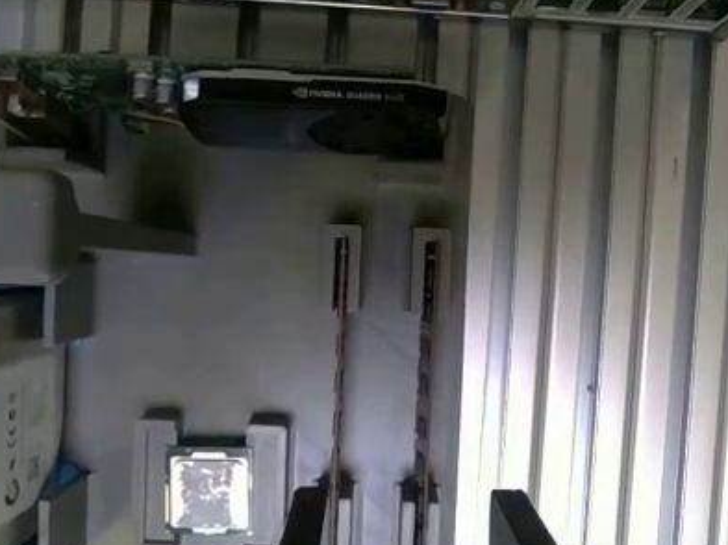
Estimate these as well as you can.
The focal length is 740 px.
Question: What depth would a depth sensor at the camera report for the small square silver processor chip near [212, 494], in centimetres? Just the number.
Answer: 30.5

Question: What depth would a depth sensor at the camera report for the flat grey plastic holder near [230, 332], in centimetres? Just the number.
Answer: 31.2

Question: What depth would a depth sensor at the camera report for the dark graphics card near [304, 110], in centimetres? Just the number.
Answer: 24.4

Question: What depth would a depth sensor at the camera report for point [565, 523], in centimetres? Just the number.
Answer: 31.8

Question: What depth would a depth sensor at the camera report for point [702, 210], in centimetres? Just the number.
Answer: 31.5

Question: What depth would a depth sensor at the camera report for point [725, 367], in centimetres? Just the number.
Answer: 31.7

